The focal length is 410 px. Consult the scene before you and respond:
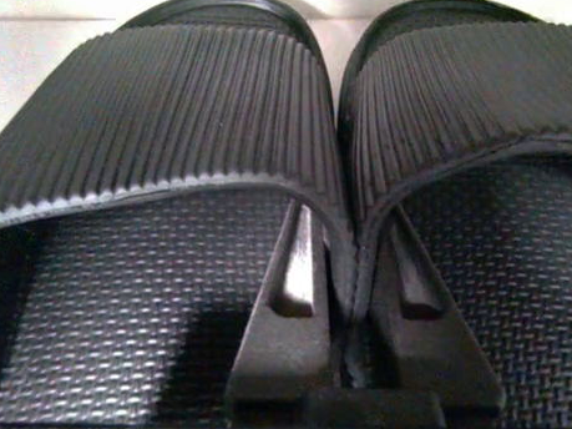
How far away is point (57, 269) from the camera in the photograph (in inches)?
5.28

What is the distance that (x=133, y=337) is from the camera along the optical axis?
129 mm

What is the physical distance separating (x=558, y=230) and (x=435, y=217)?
1.82 inches

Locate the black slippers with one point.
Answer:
[203, 140]

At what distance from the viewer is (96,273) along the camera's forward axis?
0.446 feet

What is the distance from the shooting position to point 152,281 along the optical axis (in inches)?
5.42

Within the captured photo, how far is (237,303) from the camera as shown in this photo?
5.37 inches

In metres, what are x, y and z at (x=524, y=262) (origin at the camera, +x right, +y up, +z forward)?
(0.083, -0.017, 0.136)

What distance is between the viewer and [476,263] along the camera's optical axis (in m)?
0.138

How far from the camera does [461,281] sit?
5.30 inches

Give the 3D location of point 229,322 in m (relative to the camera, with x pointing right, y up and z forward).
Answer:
(-0.018, -0.035, 0.133)

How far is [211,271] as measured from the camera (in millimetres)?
141
